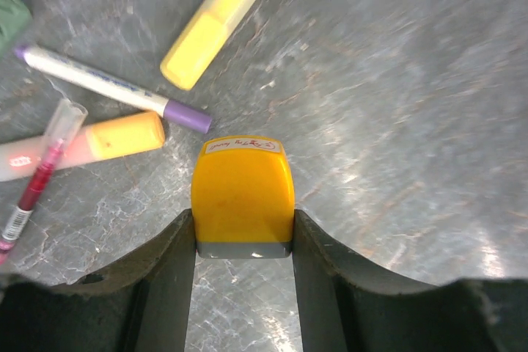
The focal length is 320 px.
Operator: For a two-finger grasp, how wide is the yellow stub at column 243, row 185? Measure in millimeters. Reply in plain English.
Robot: 40 millimeters
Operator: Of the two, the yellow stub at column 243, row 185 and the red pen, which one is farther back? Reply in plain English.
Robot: The red pen is the farther one.
